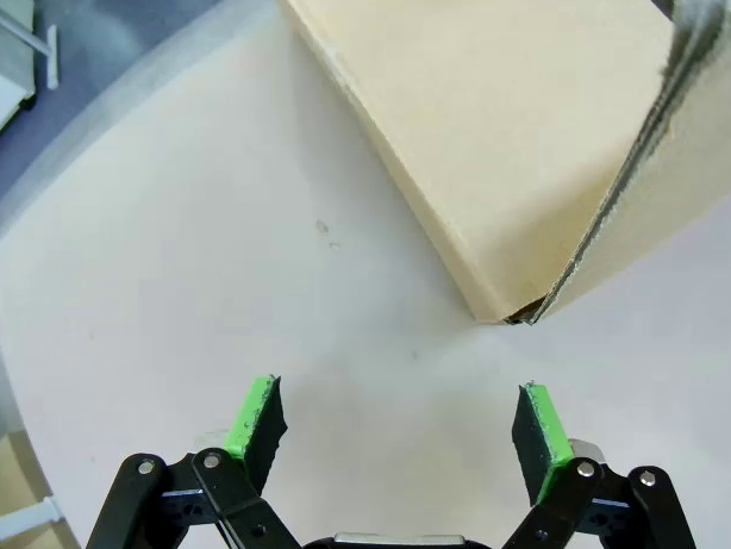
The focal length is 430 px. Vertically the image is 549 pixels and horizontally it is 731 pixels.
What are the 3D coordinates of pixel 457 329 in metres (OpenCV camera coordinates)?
(0.052, 0.031, 0.237)

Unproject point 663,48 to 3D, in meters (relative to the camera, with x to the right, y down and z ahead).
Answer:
(0.126, -0.097, 0.134)

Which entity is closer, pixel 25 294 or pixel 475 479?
pixel 475 479

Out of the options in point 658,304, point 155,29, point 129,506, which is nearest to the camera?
point 129,506

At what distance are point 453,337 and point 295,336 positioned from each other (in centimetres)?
9.2

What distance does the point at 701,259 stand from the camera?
21.7 centimetres

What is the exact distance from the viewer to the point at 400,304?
0.802 feet

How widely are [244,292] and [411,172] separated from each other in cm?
15.4

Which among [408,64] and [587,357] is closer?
[408,64]

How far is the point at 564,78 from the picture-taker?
0.14m

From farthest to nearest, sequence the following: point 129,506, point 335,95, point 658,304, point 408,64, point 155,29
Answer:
point 155,29
point 335,95
point 658,304
point 408,64
point 129,506

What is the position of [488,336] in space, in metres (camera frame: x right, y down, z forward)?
(0.069, 0.035, 0.234)

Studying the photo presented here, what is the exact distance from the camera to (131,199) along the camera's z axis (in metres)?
0.28

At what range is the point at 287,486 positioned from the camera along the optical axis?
24.1 centimetres

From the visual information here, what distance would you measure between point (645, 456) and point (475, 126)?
22.1 centimetres

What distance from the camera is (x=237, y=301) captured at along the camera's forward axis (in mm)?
260

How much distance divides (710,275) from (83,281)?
445 mm

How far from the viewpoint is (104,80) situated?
52.81 inches

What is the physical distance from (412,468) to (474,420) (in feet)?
0.15

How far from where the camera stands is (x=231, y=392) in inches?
10.00

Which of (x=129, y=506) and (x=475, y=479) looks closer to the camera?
(x=129, y=506)

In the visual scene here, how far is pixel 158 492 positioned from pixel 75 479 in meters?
0.28

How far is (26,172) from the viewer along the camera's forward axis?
1.37m
